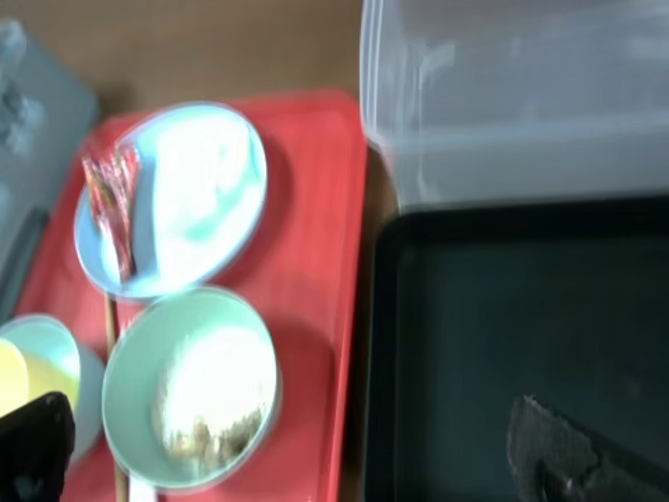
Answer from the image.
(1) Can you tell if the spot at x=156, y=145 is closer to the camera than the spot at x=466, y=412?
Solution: no
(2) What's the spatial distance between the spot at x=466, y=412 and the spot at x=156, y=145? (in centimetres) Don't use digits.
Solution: thirty-four centimetres
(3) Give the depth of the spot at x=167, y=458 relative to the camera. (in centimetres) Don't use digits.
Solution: twenty-eight centimetres
